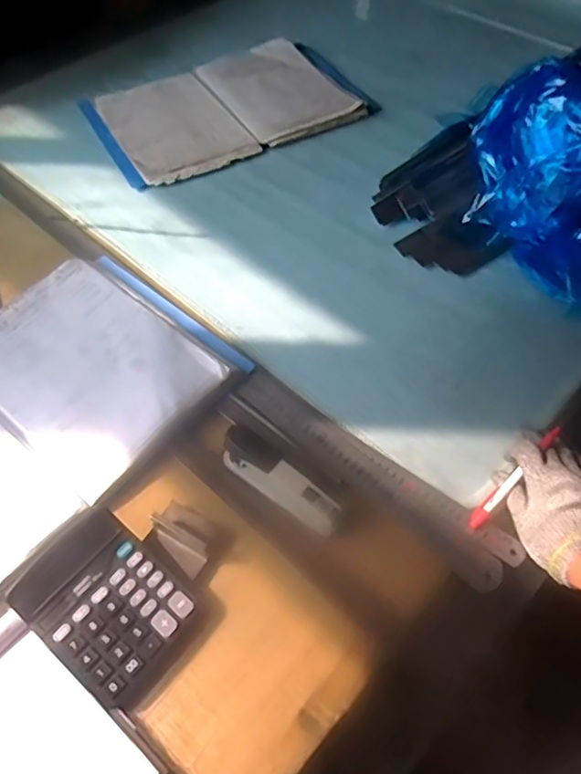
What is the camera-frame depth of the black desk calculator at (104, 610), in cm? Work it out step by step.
Edges: (43, 554), (162, 673)
Physical size parallel to the image plane: about 15.5 cm
Size in the image = sqrt((162 - 43)^2 + (673 - 554)^2) = 168 px
Focal length: about 560 px
Depth = focal length * physical size / size in the image = 560 * 15.5 / 168 = 51.7 cm
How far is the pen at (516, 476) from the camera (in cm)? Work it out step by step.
Edges: (560, 429), (468, 528)
Physical size parallel to the image plane: about 14.4 cm
Size in the image = sqrt((560 - 468)^2 + (528 - 429)^2) = 135 px
Depth = focal length * physical size / size in the image = 560 * 14.4 / 135 = 59.7 cm
